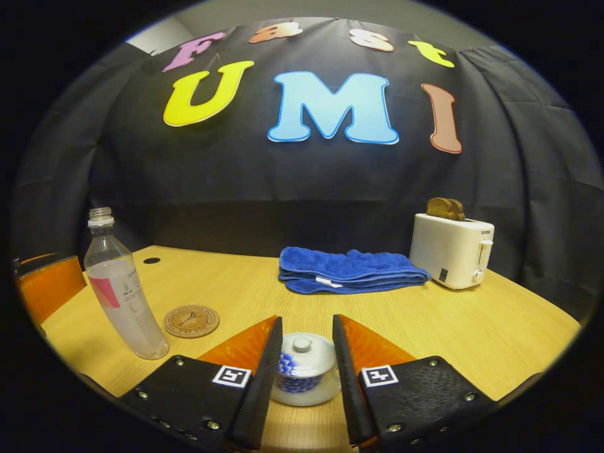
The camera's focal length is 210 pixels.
the surface at [286, 328] camera depth: 24.7 centimetres
the surface at [373, 226] camera depth: 56.1 centimetres
the surface at [241, 190] camera depth: 57.4 centimetres
